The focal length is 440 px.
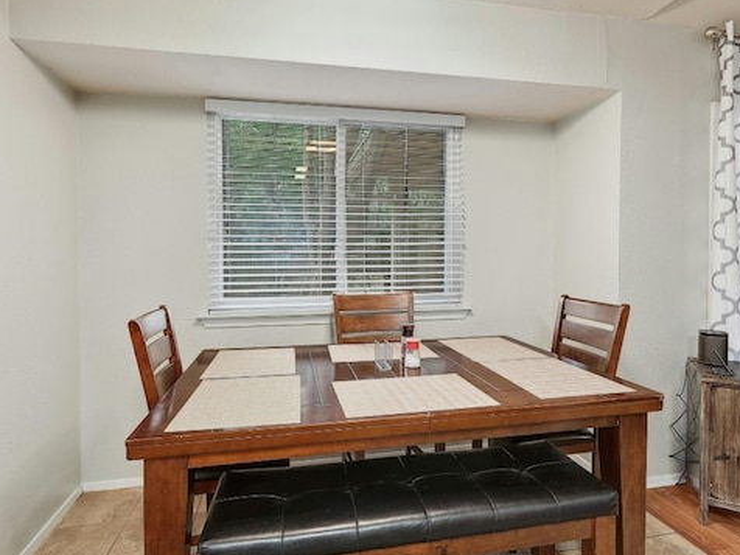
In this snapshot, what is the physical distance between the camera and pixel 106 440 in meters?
2.27

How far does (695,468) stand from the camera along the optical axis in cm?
225

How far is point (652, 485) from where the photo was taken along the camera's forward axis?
228 cm

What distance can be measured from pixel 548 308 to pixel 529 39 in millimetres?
1499

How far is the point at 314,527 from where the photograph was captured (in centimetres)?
109

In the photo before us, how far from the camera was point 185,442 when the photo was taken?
104 cm

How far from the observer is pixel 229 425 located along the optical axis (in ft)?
3.64

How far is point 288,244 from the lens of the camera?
8.10ft

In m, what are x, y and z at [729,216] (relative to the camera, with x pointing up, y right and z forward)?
(0.30, 1.81, 2.20)

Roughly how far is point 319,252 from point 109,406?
1.36 m

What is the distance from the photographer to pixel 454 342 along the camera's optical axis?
211cm

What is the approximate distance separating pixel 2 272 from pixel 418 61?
1873 millimetres

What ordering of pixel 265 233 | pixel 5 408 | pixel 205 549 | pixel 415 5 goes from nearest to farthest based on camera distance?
pixel 205 549 < pixel 5 408 < pixel 415 5 < pixel 265 233

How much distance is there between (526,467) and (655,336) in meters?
1.35

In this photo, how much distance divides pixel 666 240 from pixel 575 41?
1.10 metres

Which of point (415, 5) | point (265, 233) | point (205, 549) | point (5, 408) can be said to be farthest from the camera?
point (265, 233)

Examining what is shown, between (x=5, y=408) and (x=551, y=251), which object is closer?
(x=5, y=408)

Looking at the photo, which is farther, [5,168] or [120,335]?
[120,335]

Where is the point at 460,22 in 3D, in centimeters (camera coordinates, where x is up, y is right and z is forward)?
(116, 42, 203)

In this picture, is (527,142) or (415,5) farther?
(527,142)

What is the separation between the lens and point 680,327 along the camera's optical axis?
230cm

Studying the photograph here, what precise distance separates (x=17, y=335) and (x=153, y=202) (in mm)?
887

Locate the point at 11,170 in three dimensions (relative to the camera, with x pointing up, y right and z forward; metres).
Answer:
(0.40, -1.36, 1.68)
